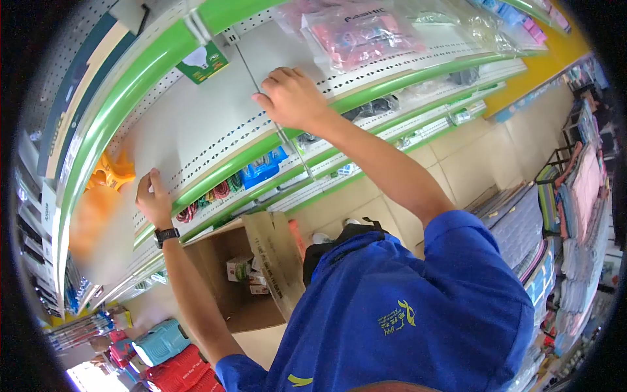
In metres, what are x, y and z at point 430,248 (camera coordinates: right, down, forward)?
(0.160, 0.070, 0.259)

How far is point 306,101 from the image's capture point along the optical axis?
28.0 cm

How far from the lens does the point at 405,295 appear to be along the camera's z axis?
21.4 centimetres

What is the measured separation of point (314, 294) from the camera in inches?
15.60

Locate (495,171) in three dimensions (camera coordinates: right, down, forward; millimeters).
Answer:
(2422, -404, 1982)

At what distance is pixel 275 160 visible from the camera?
0.64 m

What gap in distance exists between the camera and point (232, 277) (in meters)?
0.97

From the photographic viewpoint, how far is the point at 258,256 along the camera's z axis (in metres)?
0.65

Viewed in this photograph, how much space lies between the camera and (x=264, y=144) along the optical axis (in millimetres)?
357

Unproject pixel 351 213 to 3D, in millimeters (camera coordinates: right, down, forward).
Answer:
(261, 111, 1741)

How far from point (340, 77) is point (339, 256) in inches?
17.59

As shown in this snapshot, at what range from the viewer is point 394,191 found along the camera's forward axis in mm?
323

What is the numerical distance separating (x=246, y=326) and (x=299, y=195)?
3.234ft

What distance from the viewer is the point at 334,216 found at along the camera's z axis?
5.449 feet

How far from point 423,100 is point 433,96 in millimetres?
70

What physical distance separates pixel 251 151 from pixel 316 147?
35.8 cm
